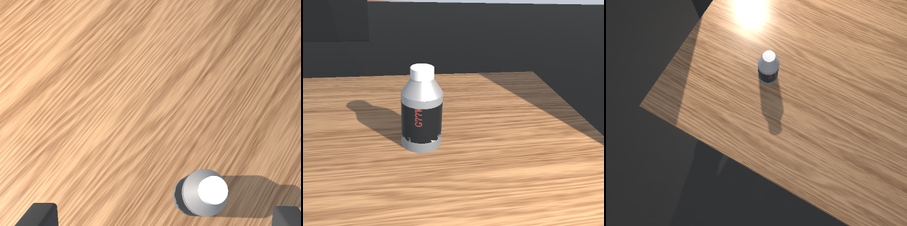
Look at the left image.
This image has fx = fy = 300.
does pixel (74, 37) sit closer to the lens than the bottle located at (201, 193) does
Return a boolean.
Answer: false
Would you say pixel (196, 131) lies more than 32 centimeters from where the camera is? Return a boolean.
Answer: true
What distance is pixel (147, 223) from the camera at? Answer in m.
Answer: 0.408
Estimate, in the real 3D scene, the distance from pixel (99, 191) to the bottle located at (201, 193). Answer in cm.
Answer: 15.8
